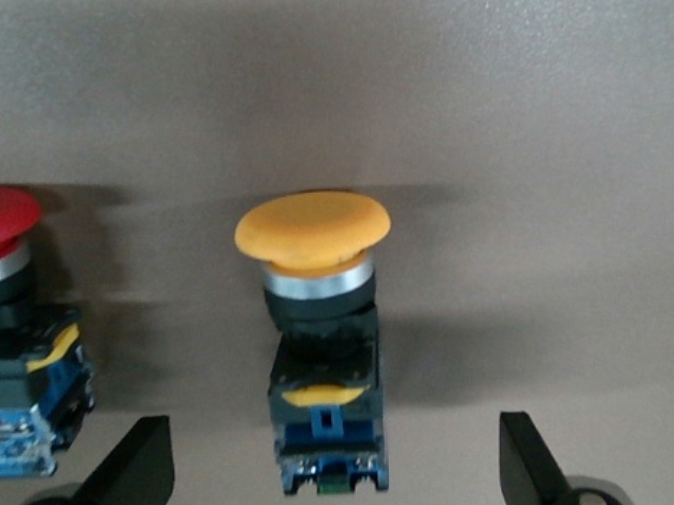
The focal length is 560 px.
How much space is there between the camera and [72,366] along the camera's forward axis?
17.9cm

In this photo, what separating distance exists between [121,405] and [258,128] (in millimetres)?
106

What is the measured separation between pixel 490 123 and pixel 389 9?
0.040 m

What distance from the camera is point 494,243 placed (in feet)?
0.532

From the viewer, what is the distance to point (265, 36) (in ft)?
0.471

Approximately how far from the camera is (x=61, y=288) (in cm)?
17.7

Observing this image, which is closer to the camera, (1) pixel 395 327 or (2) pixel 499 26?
(2) pixel 499 26

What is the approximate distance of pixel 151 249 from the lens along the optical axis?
16.9 centimetres

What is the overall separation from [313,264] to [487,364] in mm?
75

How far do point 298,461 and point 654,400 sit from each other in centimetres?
11.8

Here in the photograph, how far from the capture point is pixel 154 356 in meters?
0.184

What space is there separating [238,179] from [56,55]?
5.7 centimetres

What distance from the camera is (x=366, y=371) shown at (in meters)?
0.146

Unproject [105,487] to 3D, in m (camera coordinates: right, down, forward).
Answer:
(-0.048, 0.048, 0.121)

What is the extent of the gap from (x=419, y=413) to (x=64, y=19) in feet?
0.512

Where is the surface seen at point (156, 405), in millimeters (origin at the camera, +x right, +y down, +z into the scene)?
(-60, 50, 192)

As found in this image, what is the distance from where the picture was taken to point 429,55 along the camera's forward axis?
14.3cm

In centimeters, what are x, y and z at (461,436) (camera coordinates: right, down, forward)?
(4.2, 6.2, 18.9)

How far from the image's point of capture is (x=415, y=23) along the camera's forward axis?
0.140 meters

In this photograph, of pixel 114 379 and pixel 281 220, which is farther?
pixel 114 379

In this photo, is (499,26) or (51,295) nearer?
(499,26)
